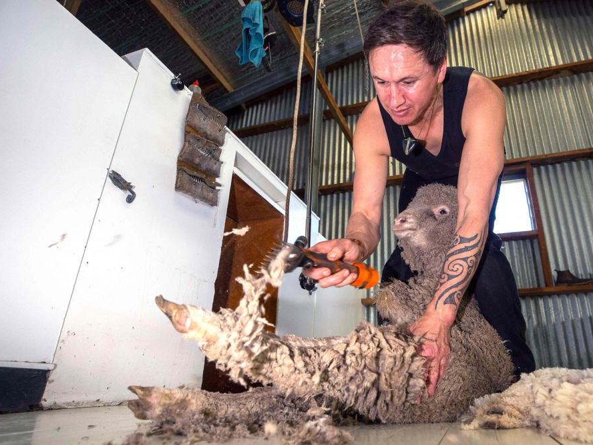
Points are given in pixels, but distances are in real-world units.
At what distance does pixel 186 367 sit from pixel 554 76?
710 cm

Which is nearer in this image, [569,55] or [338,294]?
[338,294]

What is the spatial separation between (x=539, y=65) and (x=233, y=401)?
297 inches

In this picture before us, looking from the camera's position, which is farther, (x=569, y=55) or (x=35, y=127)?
(x=569, y=55)

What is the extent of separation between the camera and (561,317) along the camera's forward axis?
4965 mm

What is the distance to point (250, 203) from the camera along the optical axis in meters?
3.54

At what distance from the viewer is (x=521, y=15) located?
6.87 m

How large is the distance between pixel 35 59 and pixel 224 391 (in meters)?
2.60

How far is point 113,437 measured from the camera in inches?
29.5

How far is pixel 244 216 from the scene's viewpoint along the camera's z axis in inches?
150

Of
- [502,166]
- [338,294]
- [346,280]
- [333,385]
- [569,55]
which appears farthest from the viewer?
[569,55]

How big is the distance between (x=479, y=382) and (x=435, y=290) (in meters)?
0.31

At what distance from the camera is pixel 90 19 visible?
449 cm

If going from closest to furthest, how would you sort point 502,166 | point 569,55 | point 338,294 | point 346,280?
point 346,280, point 502,166, point 338,294, point 569,55

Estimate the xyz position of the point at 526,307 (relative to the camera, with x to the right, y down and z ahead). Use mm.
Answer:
(3149, 1165, 5152)

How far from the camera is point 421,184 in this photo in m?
1.90

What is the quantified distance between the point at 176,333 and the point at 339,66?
6973mm

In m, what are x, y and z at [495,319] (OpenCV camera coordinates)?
(0.74, 0.36, 1.41)

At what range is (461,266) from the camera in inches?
49.9

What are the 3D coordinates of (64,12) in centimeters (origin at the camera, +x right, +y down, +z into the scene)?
(-107, -97, 178)

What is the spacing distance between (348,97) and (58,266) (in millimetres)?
6728

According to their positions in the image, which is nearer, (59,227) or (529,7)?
(59,227)

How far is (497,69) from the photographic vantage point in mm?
6533
